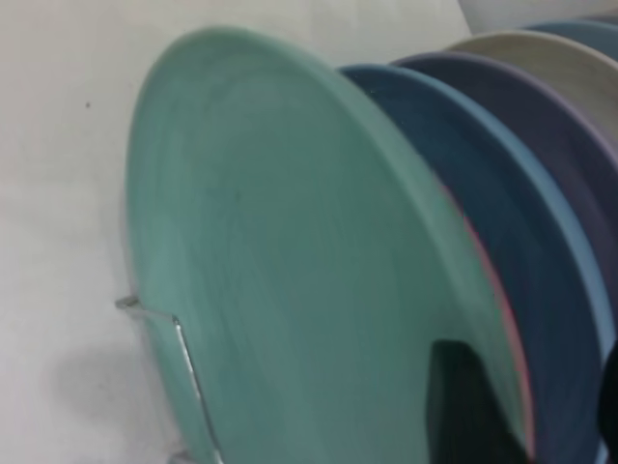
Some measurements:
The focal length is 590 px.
The camera is separated from the surface at (75,123) by 31.5 centimeters.
The nearer to the camera, of the surface at (602,396) and the surface at (87,348), is the surface at (602,396).
From the camera's viewpoint, the closer of the surface at (305,32) and the surface at (103,329) is the surface at (103,329).
Straight-line distance, the surface at (87,348) to the surface at (305,32): 23.4 centimeters.
The depth of the surface at (70,58) is 32.0 centimeters.
